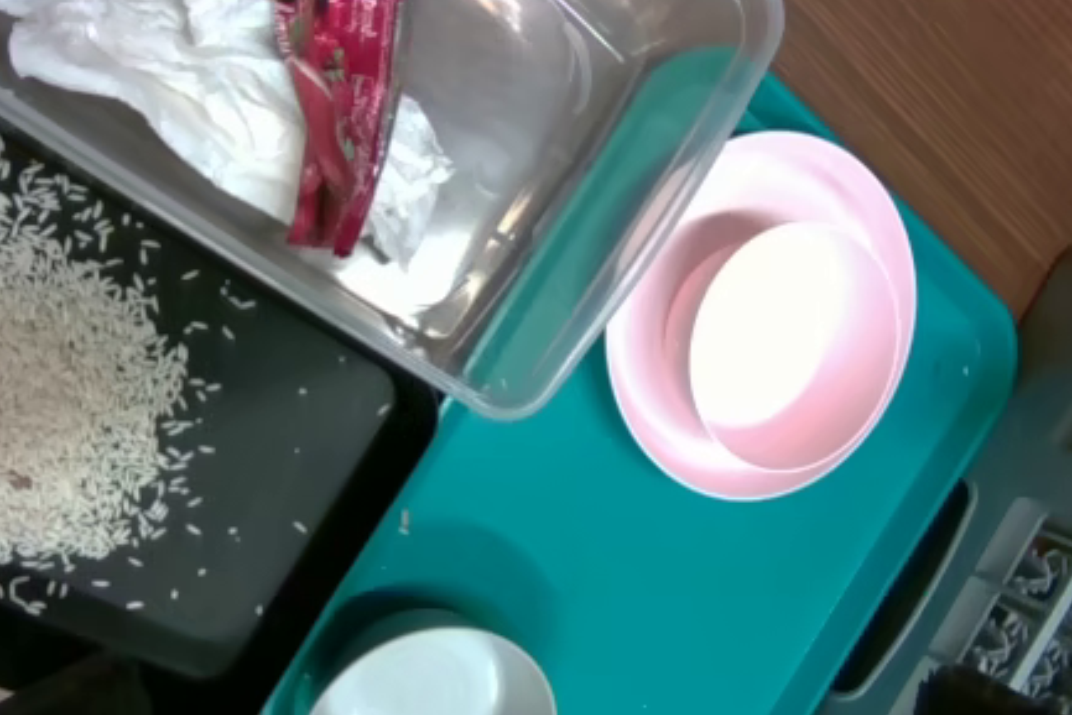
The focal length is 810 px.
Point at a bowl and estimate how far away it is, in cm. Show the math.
Pixel: (793, 372)
Opposite edges: (794, 223), (794, 471)
Size in the image = 471 - 223 = 248 px
Actual size ~ 13.3 cm
Distance = focal length * actual size / size in the image = 810 * 13.3 / 248 = 43.4 cm
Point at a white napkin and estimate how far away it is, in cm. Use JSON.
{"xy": [144, 35], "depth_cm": 27.5}
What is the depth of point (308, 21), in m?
0.282
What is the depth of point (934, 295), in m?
0.466
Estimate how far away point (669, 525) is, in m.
0.438
